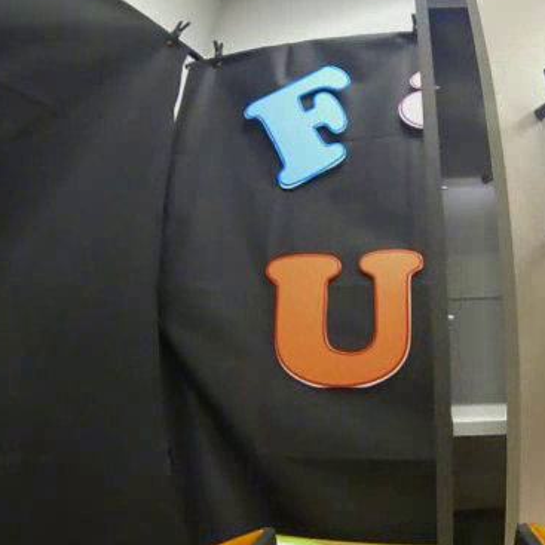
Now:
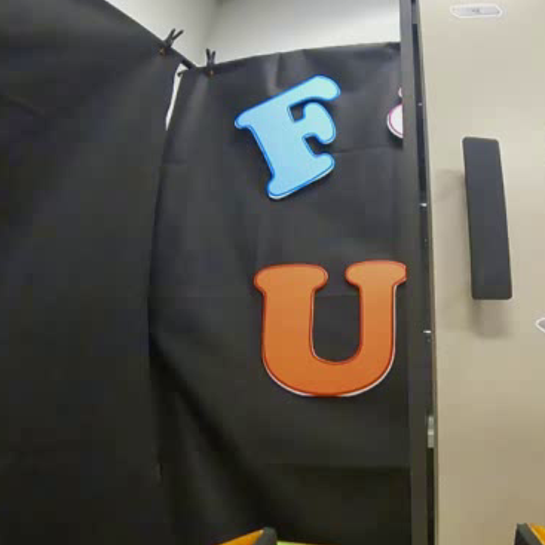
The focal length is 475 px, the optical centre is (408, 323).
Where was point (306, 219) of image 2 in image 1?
[319, 208]
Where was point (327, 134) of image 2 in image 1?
[338, 123]
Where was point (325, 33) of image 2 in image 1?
[334, 24]
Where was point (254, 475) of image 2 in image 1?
[268, 470]
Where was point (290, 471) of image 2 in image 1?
[305, 465]
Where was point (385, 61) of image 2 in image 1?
[395, 51]
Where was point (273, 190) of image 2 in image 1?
[285, 180]
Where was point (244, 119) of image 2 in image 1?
[253, 109]
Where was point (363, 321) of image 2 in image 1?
[378, 311]
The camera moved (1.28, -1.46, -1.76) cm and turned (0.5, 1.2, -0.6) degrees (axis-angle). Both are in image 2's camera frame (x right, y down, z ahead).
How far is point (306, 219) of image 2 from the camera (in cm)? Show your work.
Same point in image 1: (319, 208)
Lens distortion: too large to triangulate
Estimated depth ≈ 96.2 cm
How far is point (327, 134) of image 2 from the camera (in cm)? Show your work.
Same point in image 1: (338, 123)
Lens distortion: too large to triangulate
Estimated depth ≈ 99.4 cm
